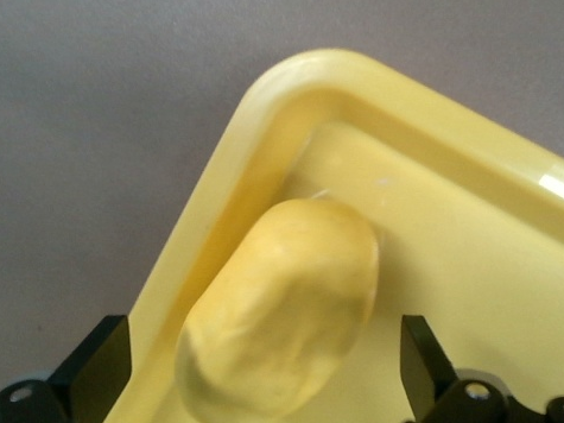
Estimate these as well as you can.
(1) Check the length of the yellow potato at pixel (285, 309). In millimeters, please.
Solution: 97
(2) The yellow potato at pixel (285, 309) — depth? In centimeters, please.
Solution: 16.1
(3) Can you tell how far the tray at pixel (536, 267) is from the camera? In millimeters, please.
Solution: 181
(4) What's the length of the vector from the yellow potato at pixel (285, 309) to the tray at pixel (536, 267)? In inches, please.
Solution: 4.0
